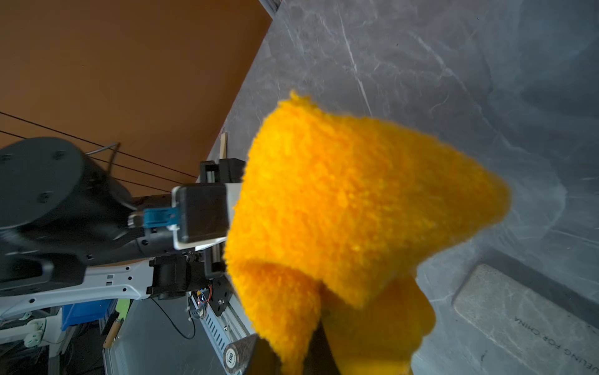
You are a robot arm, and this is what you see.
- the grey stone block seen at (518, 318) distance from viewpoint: 21.6 centimeters
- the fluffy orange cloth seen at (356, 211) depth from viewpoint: 5.5 centimeters
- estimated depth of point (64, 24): 44.4 centimeters
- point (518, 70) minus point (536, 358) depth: 9.2 centimeters
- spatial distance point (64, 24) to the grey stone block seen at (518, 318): 87.4 centimeters
